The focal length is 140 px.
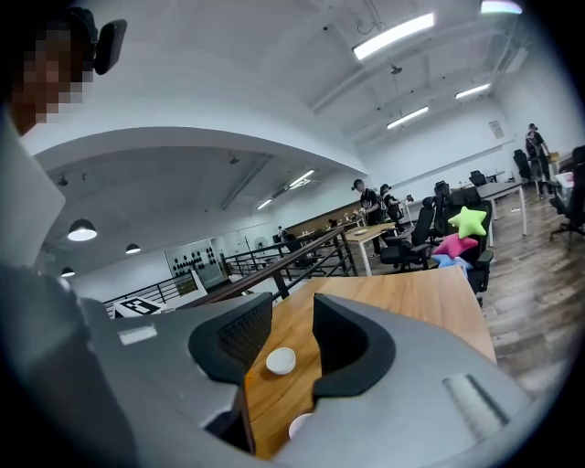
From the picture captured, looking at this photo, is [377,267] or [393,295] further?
[377,267]

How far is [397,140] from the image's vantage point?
3572 mm

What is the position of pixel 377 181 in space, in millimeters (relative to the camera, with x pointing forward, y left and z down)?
(4470, -3100, -1734)

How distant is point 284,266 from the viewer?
1.11 metres

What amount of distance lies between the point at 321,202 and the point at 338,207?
0.84 m

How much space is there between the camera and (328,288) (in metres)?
0.86

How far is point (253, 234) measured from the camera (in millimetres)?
6101

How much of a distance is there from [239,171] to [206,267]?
18.748ft

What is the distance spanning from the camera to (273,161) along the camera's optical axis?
13.507 ft

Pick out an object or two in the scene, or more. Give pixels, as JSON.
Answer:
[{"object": "dish", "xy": [280, 361]}]

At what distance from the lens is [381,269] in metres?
2.31

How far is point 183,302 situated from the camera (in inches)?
159.25

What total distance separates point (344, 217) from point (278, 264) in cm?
520.3

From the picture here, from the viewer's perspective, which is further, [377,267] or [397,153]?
[397,153]

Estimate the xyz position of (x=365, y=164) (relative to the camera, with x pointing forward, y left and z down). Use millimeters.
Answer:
(4543, -2710, -2414)

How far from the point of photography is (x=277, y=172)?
4.99 meters

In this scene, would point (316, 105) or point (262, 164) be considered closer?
point (316, 105)

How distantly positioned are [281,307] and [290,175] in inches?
219.89
